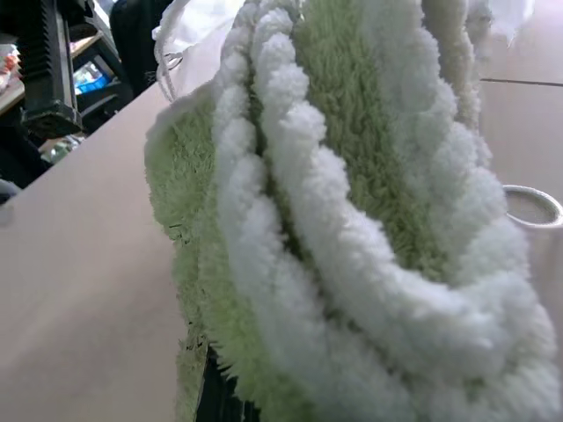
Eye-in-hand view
Is point 65,403 more distant from the camera than 0.11 m?
Answer:
yes
What's the range from the camera to point 338,258?
Answer:
0.054 m
Distance from point 186,316 to point 338,258?
Answer:
0.045 m
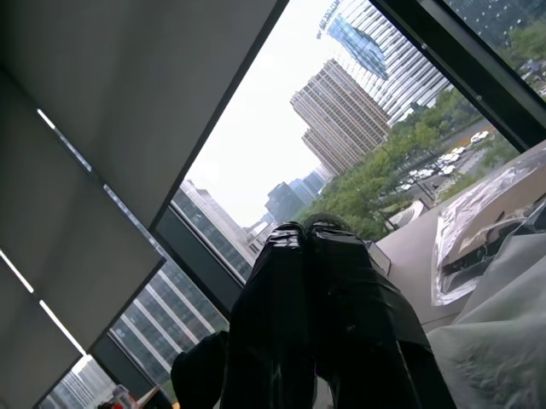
Is point 369,112 more distant from the camera than 0.6 m?
Answer:
yes
What's the range from the camera to point 459,227?
Answer:
0.449 m
Distance from point 243,65 to point 357,291?
Answer:
1.021 m
